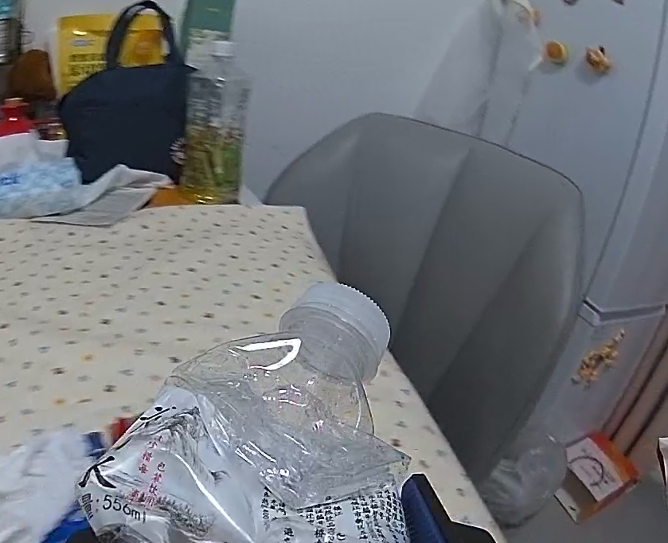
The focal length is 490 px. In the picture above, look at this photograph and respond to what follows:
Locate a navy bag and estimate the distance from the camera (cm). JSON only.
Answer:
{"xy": [126, 120], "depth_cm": 65.0}

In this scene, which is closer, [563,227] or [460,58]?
[563,227]

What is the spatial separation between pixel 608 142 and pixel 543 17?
1.195 feet

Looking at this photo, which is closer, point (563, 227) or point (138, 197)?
point (563, 227)

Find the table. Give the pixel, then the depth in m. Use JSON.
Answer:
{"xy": [38, 295], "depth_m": 0.395}

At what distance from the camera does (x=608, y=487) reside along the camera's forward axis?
114.8cm

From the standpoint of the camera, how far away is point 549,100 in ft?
3.491

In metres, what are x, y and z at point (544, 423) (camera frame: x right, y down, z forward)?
(0.553, 0.368, 1.142)

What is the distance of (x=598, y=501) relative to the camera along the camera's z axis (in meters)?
1.102

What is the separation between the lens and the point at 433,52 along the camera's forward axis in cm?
116.5

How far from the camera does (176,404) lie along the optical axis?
10.4 cm

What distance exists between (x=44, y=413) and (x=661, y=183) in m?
1.135

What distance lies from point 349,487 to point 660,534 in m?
1.635

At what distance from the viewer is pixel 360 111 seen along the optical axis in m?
1.173

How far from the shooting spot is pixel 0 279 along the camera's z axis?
0.409 metres

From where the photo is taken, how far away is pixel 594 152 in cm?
97.7

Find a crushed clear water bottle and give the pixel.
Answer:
[269,487]

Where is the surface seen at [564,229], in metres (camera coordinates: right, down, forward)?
(0.283, -0.061, 0.558)

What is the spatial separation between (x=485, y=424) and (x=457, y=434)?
0.175 feet

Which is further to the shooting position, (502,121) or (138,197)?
(502,121)
